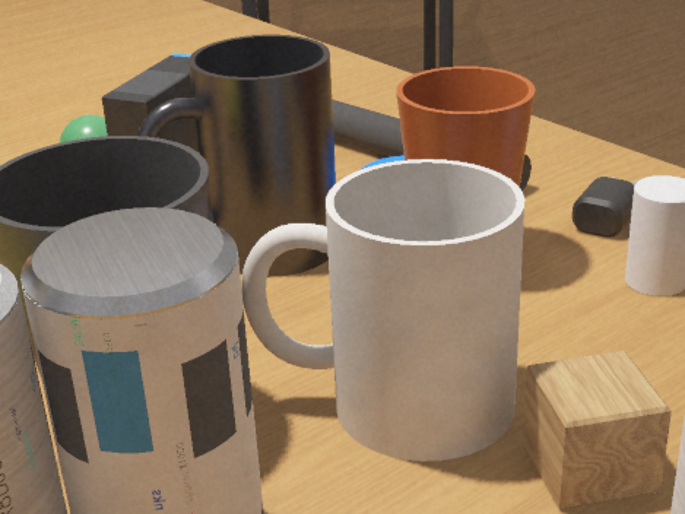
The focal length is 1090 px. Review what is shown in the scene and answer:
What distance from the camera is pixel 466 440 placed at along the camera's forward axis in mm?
429

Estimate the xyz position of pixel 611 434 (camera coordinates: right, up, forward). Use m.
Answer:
(0.096, -0.064, 0.389)

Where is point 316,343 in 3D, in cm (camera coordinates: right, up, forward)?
(-1.2, -4.1, 50.9)

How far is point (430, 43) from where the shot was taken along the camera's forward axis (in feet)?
8.314

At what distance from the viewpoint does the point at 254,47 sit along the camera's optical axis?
0.578 meters

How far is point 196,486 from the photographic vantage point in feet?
1.131

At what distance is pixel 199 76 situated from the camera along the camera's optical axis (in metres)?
0.530

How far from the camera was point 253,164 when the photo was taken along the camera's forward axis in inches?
21.15

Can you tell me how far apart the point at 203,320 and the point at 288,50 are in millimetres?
284

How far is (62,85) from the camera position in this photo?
844 mm

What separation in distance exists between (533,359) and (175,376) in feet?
0.706

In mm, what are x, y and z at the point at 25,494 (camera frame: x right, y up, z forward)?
(-96, -72, 333)

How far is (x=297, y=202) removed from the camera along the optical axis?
1.807 ft

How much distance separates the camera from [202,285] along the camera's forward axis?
1.050 feet
